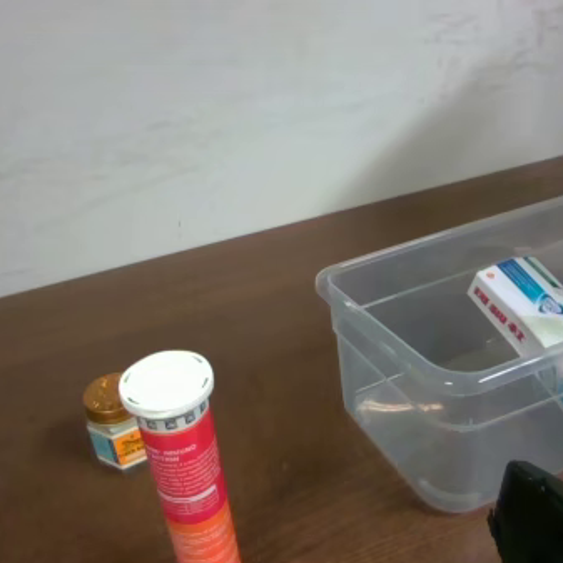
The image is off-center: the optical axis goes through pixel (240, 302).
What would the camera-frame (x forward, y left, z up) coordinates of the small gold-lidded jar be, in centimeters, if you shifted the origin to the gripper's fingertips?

(23.5, 7.6, -4.1)

